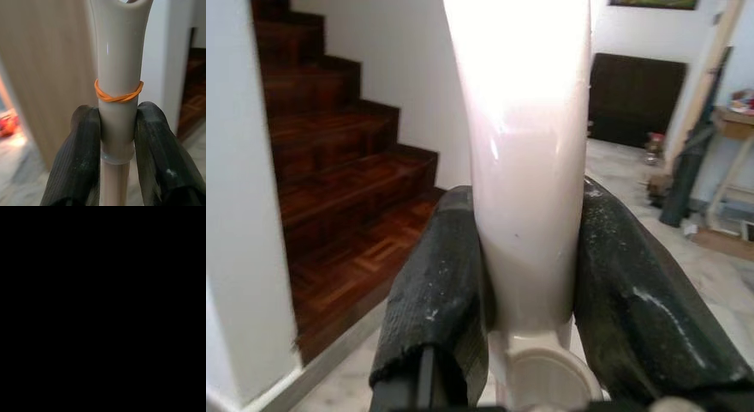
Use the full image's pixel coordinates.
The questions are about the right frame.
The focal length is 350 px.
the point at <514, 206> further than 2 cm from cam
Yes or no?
yes
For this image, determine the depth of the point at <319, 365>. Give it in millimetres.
871 mm
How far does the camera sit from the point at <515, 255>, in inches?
2.5 in
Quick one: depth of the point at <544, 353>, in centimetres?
6.5 cm
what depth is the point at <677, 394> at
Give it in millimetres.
69 mm
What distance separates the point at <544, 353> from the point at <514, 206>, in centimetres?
2.9 cm
